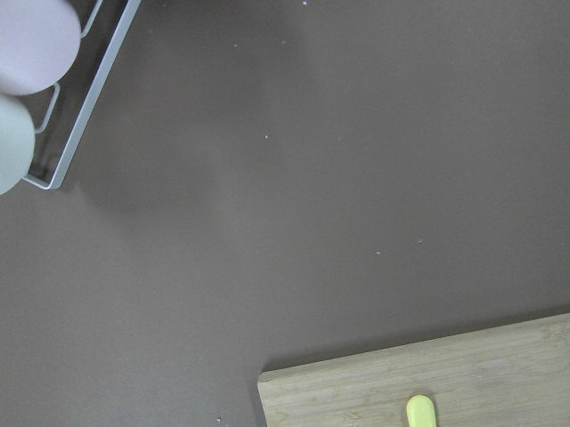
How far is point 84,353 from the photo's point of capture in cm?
38.1

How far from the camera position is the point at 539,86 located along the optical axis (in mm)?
329

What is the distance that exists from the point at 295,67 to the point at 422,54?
10.3 centimetres

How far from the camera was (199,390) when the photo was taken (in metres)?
0.376

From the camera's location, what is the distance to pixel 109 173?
1.190 feet

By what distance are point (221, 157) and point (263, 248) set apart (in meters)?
0.087

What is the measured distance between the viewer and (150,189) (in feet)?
1.185

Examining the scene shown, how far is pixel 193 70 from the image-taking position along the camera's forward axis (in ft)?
1.144

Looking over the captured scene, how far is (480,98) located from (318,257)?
0.185 metres

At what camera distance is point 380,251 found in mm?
351

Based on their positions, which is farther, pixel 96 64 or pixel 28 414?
pixel 28 414

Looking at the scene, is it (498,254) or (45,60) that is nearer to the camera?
(45,60)

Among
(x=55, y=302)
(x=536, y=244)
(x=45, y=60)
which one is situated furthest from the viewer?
(x=55, y=302)

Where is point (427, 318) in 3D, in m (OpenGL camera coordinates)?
(0.121, -0.087, -0.353)

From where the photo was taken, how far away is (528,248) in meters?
0.341

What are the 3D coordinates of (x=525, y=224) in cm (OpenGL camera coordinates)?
(19.7, -0.7, -34.0)

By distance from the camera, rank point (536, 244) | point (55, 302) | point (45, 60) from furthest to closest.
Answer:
point (55, 302) → point (536, 244) → point (45, 60)

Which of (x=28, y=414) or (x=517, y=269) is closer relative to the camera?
(x=517, y=269)

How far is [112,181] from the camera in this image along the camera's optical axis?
36.3cm

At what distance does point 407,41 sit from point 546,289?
23.4 centimetres

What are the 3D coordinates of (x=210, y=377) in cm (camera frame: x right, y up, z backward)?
(-6.7, -14.6, -37.4)

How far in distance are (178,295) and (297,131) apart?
0.178 metres

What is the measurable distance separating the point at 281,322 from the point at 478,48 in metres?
0.278
